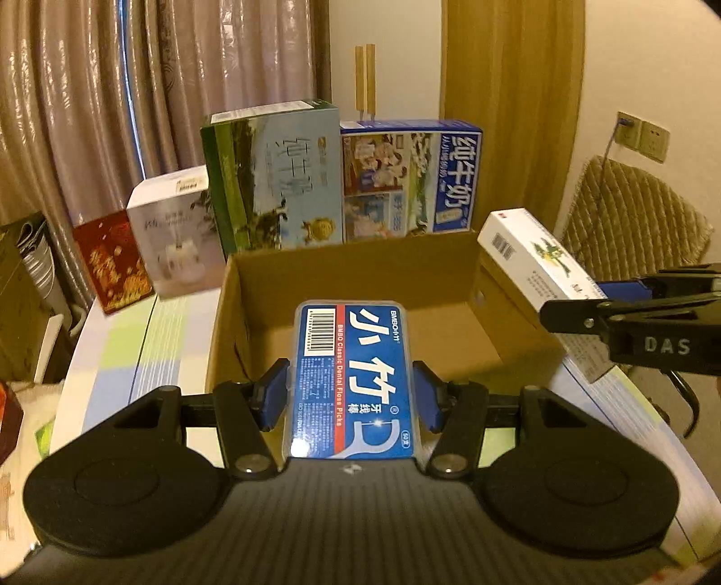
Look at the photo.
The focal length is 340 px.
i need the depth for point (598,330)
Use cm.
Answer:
I'd estimate 12.7 centimetres.
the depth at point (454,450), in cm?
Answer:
It's roughly 6.5 centimetres from the lens.
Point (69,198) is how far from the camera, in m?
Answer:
Somewhere near 1.031 metres.
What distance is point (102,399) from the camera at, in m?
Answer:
0.350 metres, roughly.
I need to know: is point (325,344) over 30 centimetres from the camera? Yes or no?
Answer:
No.
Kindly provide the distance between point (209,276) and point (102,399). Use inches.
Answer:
Best guess: 10.6 inches.
